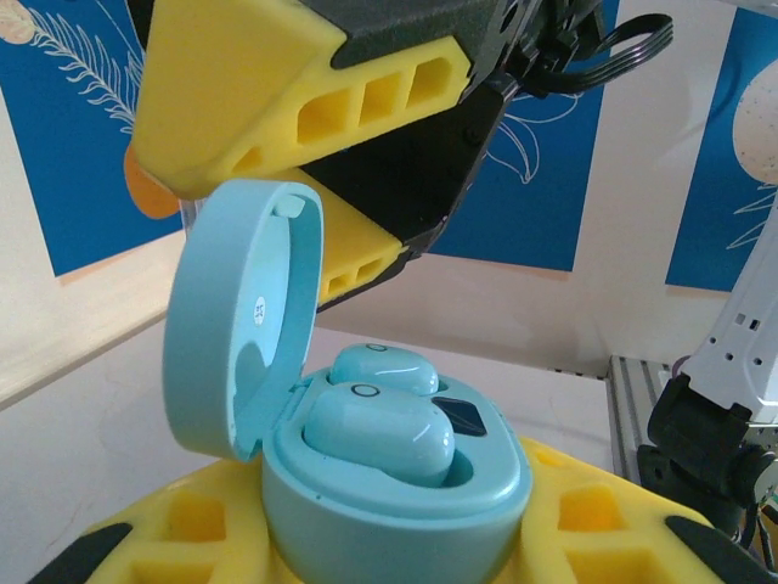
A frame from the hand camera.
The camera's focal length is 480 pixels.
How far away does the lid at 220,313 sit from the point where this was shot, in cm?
approximately 5.7 cm
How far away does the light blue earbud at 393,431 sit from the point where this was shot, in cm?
approximately 6.2 cm
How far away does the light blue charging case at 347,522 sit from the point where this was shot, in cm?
approximately 5.4 cm
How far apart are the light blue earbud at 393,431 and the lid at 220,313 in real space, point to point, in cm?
approximately 2.6 cm
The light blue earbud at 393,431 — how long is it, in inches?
approximately 0.8 in
